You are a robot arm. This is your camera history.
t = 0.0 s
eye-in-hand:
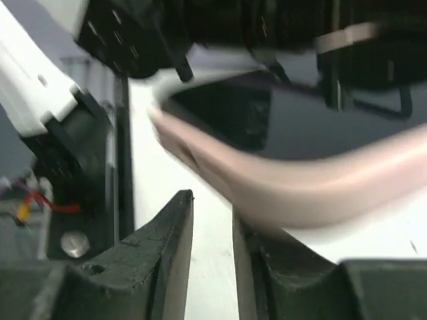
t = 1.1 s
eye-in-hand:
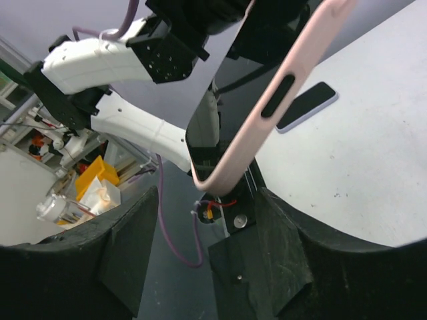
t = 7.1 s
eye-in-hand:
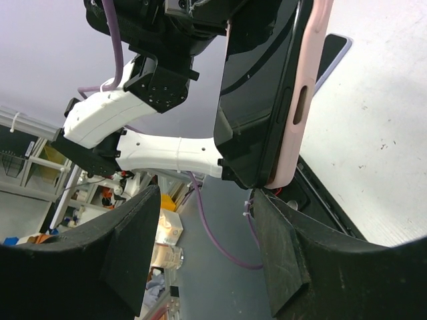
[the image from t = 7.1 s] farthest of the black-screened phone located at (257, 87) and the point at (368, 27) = the point at (368, 27)
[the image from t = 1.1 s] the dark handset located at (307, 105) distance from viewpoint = 23 inches
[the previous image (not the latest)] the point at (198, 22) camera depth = 10 inches
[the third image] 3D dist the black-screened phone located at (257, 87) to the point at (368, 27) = 19 inches
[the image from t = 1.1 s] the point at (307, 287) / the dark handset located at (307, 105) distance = 23 inches
